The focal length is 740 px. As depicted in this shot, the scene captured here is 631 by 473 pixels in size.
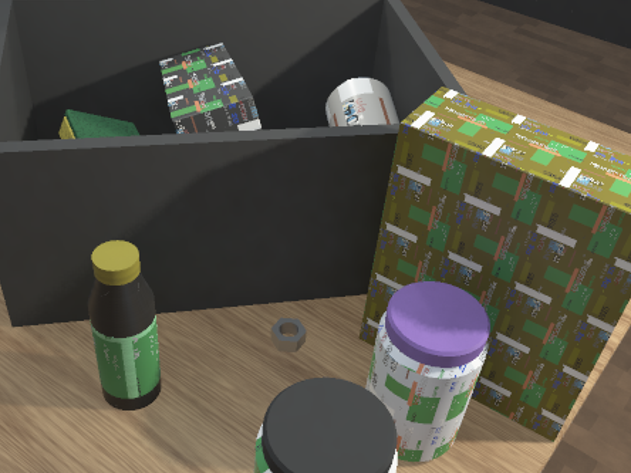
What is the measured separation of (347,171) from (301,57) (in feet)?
0.820

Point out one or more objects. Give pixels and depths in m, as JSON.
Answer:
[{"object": "box", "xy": [520, 243], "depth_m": 0.488}, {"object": "nut", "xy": [287, 328], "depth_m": 0.622}, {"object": "bottle", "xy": [124, 327], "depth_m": 0.493}]

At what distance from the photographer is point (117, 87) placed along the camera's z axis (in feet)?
2.484

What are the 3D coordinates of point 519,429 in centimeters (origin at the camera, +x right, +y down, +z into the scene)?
(15.8, 14.9, 57.1)

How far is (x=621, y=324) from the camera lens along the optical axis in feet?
2.200

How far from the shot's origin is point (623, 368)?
5.768 feet

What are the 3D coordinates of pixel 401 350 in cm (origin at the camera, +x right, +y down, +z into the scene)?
(5.5, 7.3, 47.5)

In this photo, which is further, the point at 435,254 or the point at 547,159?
the point at 435,254

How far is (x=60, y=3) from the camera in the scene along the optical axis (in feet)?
2.269

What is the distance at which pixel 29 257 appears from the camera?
56.2 cm

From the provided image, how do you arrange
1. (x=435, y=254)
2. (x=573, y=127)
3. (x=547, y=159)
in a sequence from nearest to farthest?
(x=547, y=159), (x=435, y=254), (x=573, y=127)

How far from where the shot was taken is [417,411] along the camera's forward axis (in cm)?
49.5

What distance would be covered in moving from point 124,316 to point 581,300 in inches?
11.82

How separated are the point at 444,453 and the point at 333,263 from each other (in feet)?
0.601

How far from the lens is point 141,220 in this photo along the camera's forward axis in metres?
0.563

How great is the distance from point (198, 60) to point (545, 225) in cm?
37.7

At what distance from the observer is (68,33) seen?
71.1 cm
